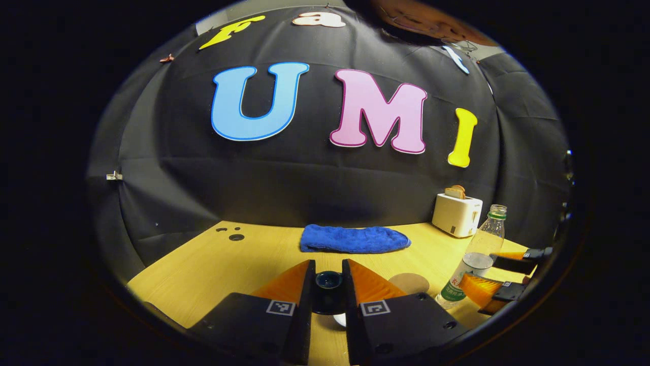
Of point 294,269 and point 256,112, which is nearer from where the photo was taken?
point 294,269

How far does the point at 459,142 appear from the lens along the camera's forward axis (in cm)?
46.7

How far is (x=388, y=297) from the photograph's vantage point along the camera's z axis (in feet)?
0.234

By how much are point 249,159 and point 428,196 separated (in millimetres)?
674

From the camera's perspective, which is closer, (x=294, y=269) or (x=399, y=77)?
(x=294, y=269)

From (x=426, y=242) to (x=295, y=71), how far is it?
30.25 inches

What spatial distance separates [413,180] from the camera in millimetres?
532

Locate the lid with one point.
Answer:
(328, 282)

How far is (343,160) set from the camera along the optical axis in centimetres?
49.6

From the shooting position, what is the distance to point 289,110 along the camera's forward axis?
42.4 cm

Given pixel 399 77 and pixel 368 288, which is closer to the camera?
pixel 368 288

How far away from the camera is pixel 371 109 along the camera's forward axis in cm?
44.6

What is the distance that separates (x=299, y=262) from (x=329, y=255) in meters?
0.089

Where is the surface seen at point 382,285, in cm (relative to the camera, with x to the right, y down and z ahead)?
(3.9, 7.8, 8.7)

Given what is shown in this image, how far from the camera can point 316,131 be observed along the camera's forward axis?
45.9 cm

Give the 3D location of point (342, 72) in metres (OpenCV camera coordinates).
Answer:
(0.056, -0.415, 0.401)

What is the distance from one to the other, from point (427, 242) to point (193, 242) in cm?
77.9

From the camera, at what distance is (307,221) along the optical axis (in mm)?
574
